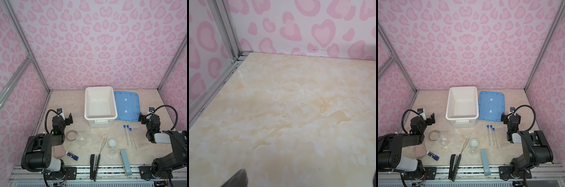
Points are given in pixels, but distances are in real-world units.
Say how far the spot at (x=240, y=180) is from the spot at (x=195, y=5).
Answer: ~41.4 cm.
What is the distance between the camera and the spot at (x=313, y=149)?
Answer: ~19.7 cm.
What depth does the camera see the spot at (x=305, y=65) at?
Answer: ~37.2 cm.
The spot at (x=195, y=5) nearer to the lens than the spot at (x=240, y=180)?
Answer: No.
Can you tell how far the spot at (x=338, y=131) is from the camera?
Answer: ~21.2 cm.
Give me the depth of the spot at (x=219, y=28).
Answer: ~43.8 cm.
